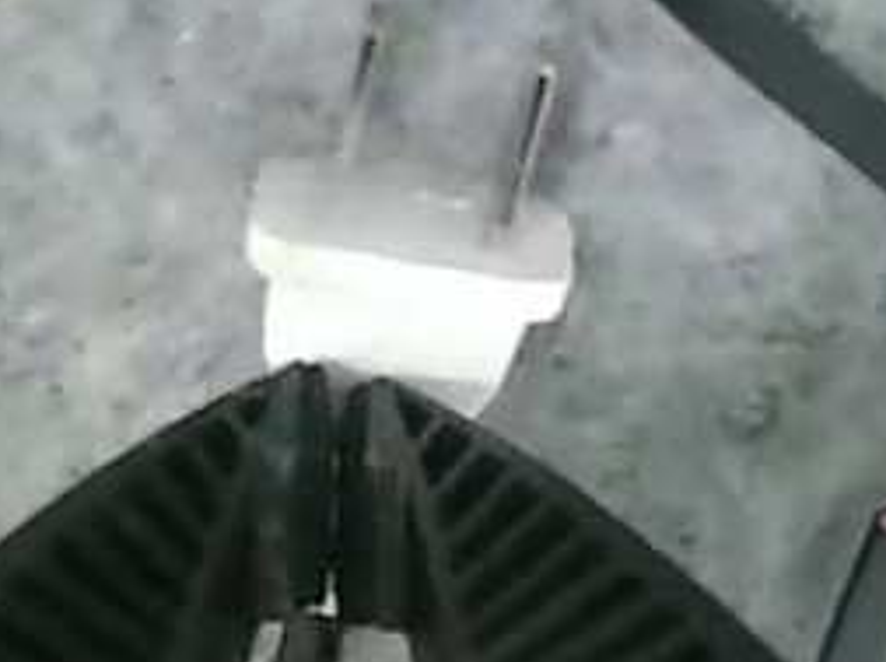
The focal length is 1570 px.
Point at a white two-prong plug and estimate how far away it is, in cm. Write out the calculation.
Location: (407, 281)
Edges: (257, 195), (571, 252)
Span in pixels = sqrt((571 - 257)^2 + (252 - 195)^2) = 319 px
True span ≈ 2.4 cm
Distance = focal length * true span / span in pixels = 1570 * 2.4 / 319 = 11.8 cm
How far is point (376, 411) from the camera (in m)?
0.119
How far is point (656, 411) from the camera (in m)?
0.128
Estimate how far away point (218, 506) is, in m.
0.111
